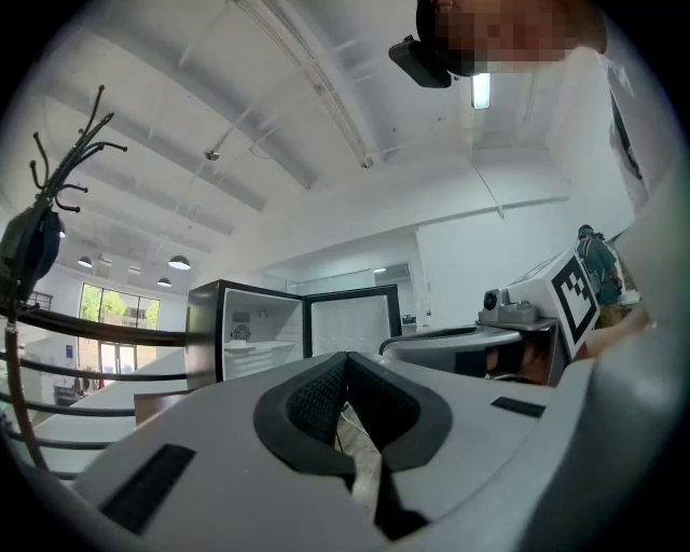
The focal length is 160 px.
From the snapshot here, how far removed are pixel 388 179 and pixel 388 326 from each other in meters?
3.19

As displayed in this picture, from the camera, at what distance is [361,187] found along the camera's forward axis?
3.23 meters

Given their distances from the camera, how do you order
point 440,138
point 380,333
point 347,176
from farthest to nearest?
point 347,176, point 440,138, point 380,333

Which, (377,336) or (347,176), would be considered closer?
(377,336)

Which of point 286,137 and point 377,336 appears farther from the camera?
point 286,137

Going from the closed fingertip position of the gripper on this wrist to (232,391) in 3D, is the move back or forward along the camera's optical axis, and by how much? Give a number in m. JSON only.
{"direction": "back", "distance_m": 0.050}

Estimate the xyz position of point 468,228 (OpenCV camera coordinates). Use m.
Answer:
(2.088, -0.796, 2.325)

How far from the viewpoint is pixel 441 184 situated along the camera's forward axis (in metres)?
2.53

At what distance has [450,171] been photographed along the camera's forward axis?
2.47 m

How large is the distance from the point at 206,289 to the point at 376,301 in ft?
2.86

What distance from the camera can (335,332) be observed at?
0.93 metres

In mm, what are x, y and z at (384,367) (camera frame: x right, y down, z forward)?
(22, 52, 83)

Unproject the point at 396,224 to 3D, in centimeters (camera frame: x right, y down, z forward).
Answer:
(93.6, -92.4, 285.7)

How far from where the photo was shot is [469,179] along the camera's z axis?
227.5 cm

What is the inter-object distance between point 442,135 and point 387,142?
3.606 ft

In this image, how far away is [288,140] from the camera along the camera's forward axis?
255.3cm

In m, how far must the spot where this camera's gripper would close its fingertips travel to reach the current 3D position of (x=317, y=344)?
0.95

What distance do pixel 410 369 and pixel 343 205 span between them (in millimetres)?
3648

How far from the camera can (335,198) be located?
3.46 metres

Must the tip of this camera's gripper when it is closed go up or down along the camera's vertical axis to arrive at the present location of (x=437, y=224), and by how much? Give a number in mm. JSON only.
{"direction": "up", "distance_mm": 939}

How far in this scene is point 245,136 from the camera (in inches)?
85.32

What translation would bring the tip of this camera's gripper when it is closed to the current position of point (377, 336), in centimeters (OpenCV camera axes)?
(16.4, 27.7, 71.1)

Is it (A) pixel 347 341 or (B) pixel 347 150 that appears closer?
(A) pixel 347 341

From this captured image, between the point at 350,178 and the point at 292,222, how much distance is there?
1784 mm

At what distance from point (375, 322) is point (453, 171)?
3303mm

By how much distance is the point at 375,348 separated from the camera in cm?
81.4

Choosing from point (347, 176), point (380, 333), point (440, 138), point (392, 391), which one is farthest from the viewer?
point (347, 176)
